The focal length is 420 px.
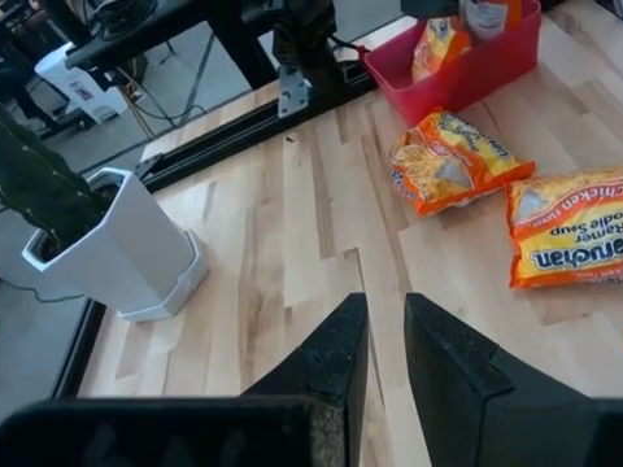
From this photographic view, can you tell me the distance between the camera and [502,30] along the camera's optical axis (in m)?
0.43

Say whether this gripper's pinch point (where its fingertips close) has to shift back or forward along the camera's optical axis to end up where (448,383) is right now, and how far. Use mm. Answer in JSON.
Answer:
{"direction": "back", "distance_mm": 38}

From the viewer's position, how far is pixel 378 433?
30.7cm

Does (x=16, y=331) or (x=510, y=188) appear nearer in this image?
(x=510, y=188)

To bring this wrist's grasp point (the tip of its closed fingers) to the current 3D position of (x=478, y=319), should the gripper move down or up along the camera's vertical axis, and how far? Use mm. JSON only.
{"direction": "down", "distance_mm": 49}

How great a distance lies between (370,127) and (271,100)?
0.705 ft

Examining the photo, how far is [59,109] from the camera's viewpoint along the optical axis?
4329 mm

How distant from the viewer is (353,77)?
0.62 metres

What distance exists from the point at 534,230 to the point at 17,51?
489.0 centimetres

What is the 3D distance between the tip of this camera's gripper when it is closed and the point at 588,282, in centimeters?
24.9

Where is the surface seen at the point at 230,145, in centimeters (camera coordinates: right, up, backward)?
(-12.5, 13.7, -67.3)

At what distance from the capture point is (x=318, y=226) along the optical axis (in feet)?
1.58

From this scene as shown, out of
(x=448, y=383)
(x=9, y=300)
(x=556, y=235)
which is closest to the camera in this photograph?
(x=448, y=383)

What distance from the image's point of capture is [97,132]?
387.8 cm

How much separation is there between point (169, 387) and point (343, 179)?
29.7cm

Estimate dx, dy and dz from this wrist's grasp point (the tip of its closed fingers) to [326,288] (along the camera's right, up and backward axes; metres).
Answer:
(-0.004, -0.035, -0.312)

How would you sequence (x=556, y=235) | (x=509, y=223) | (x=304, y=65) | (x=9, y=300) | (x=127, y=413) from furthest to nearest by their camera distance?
(x=9, y=300)
(x=304, y=65)
(x=509, y=223)
(x=556, y=235)
(x=127, y=413)

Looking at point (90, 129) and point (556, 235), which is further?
point (90, 129)

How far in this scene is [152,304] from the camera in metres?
0.49

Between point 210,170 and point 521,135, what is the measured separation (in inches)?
18.01

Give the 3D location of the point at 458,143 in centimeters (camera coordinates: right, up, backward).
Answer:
(14.5, 8.9, -40.3)

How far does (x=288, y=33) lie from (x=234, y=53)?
0.48 meters

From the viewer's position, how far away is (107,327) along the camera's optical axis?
1.814ft

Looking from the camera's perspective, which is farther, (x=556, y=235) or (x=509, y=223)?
(x=509, y=223)

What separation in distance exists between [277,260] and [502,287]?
0.808ft

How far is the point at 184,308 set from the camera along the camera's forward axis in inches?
19.93

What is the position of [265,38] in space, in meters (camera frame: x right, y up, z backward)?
(-0.104, 0.453, -0.988)
